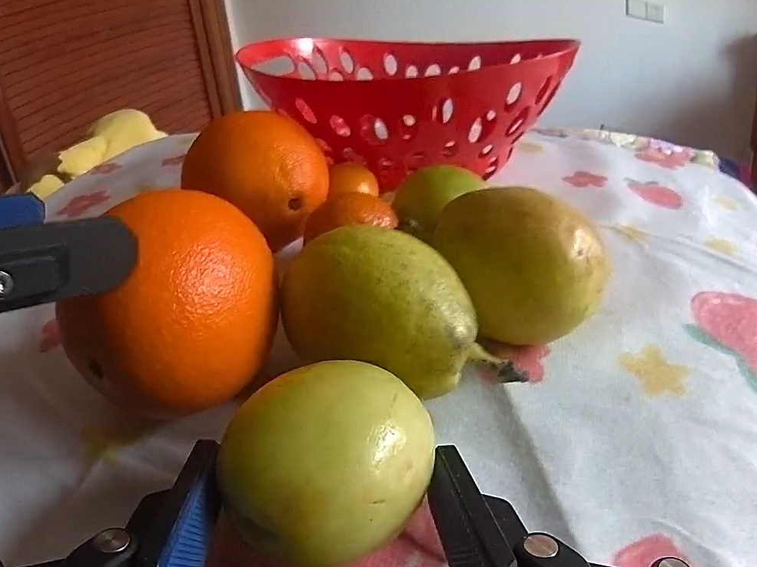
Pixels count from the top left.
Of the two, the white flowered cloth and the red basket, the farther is the red basket.
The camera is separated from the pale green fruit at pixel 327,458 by 9 centimeters.
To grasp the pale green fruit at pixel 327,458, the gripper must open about 5 centimeters.
